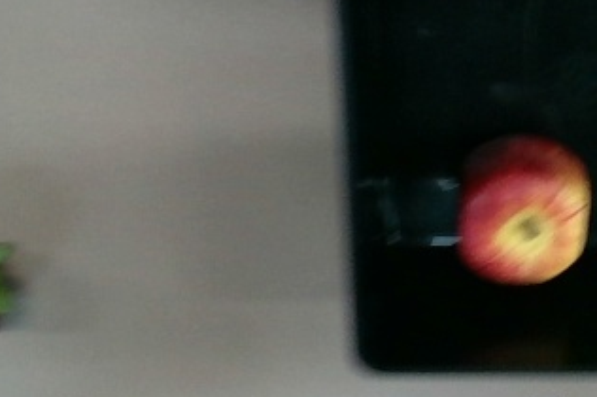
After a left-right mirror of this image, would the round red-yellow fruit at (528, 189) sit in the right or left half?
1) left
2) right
1) left
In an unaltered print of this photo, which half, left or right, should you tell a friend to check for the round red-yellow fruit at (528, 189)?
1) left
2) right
2) right
